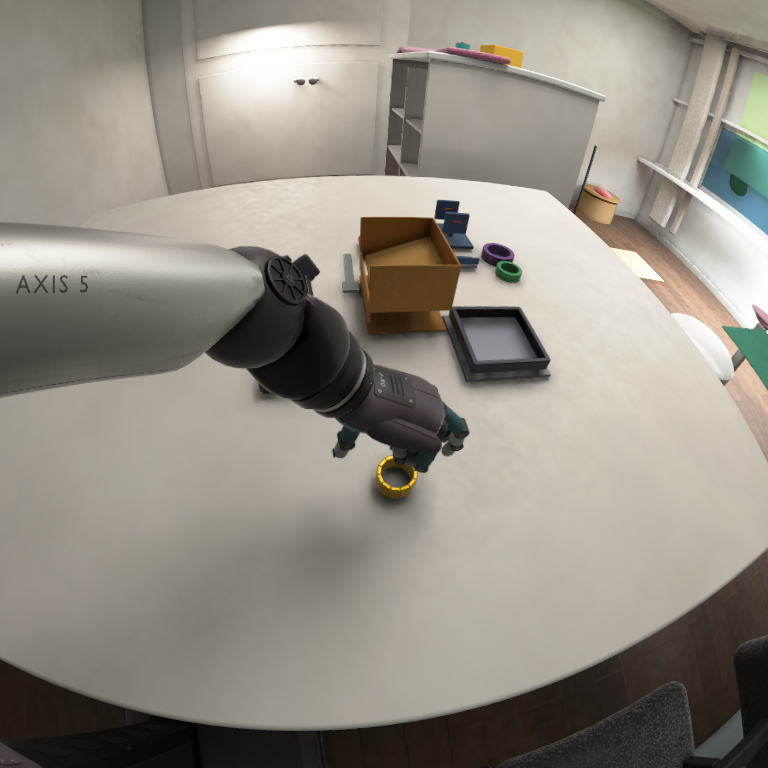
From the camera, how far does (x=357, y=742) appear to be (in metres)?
0.70

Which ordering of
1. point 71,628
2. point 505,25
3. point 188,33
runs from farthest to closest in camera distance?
point 505,25 → point 188,33 → point 71,628

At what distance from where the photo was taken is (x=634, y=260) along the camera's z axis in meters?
2.70

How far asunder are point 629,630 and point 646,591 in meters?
0.06

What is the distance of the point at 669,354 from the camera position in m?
0.66

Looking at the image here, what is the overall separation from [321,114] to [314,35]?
0.75m

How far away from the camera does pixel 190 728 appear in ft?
1.64

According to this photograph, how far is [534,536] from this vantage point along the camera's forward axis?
0.41 m

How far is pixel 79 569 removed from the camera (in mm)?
319

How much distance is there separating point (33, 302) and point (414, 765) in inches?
51.10

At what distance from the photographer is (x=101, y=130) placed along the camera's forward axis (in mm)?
1527

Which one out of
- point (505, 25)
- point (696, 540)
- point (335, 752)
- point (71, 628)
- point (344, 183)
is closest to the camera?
point (71, 628)

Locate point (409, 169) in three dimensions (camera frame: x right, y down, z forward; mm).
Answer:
(139, -1166, 1750)

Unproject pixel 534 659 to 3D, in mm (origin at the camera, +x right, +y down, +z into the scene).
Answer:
(170, 312, 307)

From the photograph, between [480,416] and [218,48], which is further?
[218,48]

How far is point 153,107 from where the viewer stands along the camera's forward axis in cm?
211.1

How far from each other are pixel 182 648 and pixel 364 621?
0.21 meters

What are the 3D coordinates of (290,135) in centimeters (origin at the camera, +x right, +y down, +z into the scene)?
(-82.3, -218.7, 263.0)

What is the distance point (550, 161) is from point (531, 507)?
170.3 centimetres

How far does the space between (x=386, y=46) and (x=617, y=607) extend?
3555 mm

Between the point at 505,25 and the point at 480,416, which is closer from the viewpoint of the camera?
the point at 480,416

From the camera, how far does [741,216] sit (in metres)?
2.04

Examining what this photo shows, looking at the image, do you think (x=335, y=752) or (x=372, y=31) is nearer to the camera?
(x=335, y=752)
